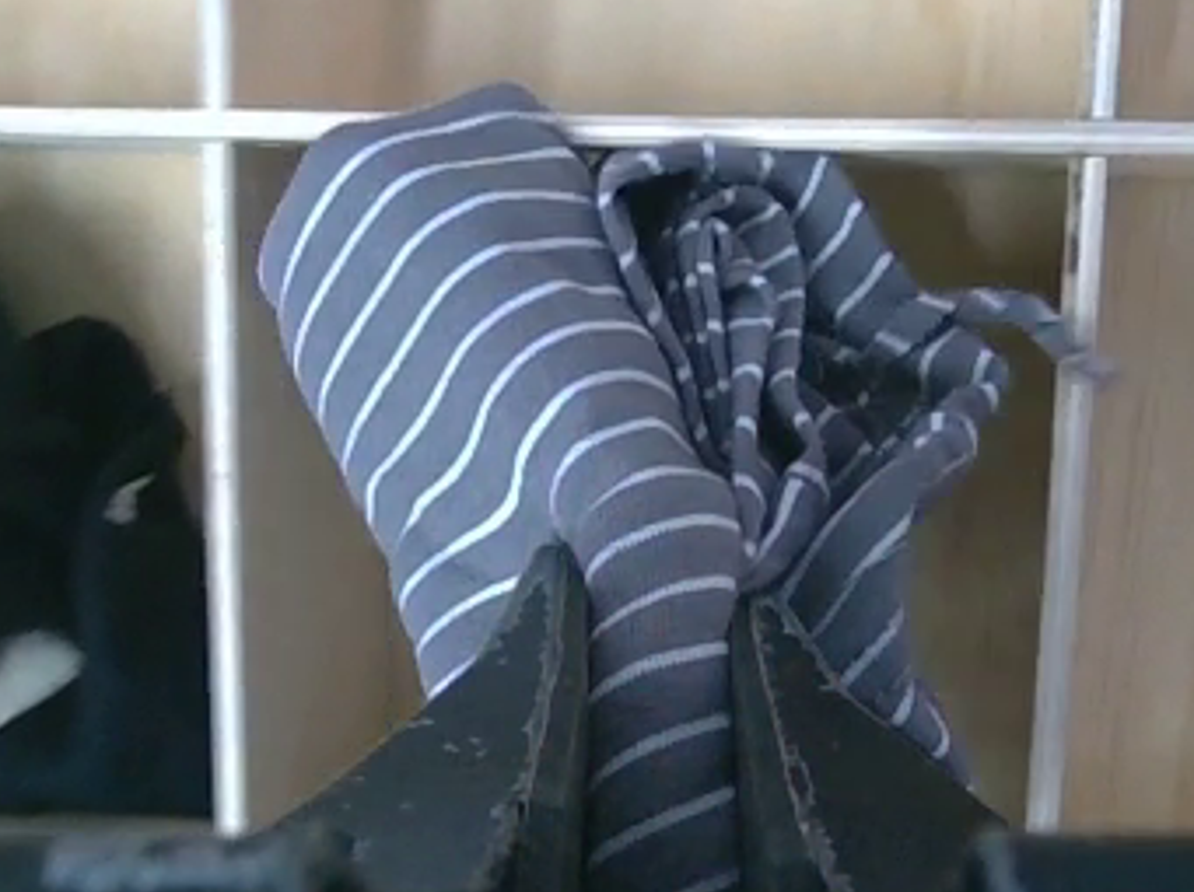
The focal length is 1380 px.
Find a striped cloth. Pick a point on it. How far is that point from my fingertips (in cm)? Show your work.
Where the fingertips would meet: at (669, 606), depth ≈ 14.9 cm
Striped cloth: at (667, 362), depth ≈ 14.7 cm
Forward = object depth − fingertip depth = 14.7 − 14.9 = -0.2 cm
Right of the fingertips ≈ 0.0 cm
Down from the fingertips ≈ -2.6 cm
Total distance = √(forward² + right² + down²) = √((-0.2)² + 0.0² + (-2.6)²) = 2.6 cm
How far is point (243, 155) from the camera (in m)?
0.18
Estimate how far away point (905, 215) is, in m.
0.20
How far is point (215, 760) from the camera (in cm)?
20.7
